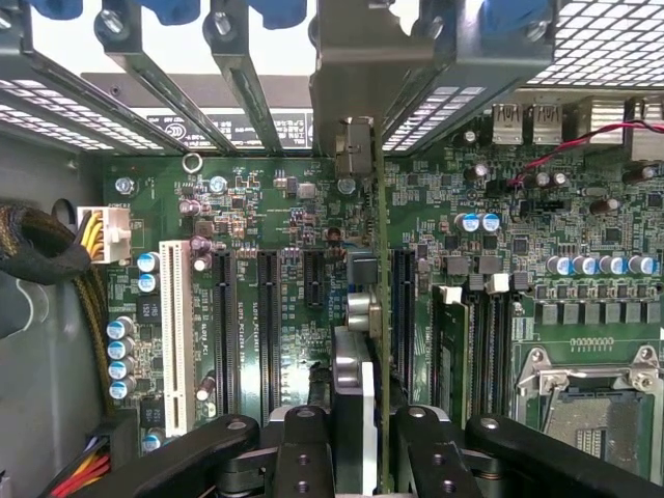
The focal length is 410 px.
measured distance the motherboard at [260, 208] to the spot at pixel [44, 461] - 0.130 metres.
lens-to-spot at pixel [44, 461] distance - 0.153 metres.
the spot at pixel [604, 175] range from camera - 0.194 metres.
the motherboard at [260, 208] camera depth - 0.186 metres.
